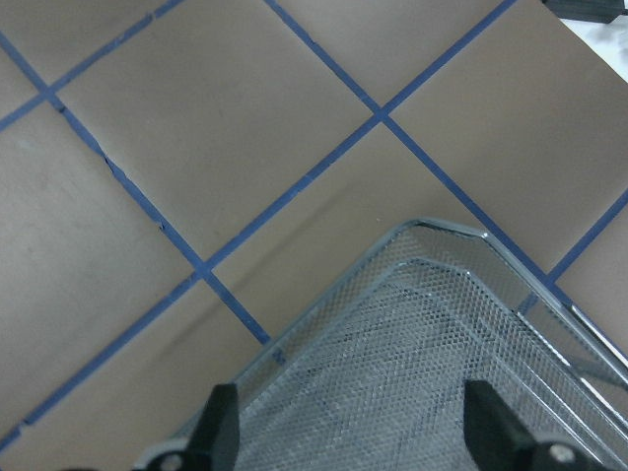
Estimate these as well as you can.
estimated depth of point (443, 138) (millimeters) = 477
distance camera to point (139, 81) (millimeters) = 466
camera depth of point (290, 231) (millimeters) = 445
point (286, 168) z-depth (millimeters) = 458
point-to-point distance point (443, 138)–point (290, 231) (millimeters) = 187
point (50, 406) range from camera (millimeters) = 399
